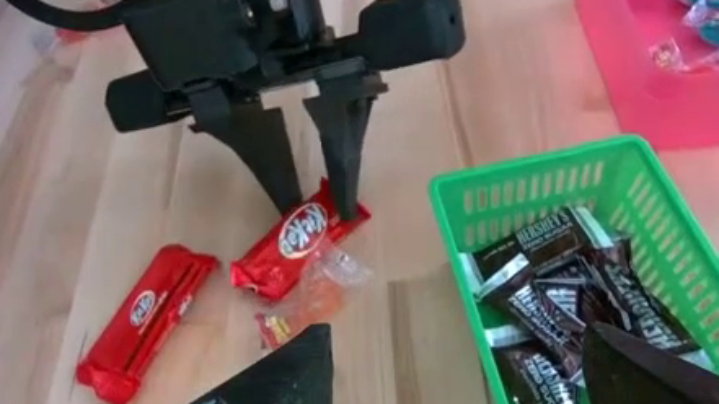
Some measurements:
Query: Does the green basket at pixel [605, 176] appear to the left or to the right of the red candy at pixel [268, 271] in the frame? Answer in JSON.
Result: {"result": "right"}
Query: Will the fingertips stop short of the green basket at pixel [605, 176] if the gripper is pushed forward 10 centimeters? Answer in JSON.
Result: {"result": true}
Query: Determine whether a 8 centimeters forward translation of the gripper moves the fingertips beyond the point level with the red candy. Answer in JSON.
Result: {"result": false}
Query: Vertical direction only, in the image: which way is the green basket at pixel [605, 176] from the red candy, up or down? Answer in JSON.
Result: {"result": "up"}
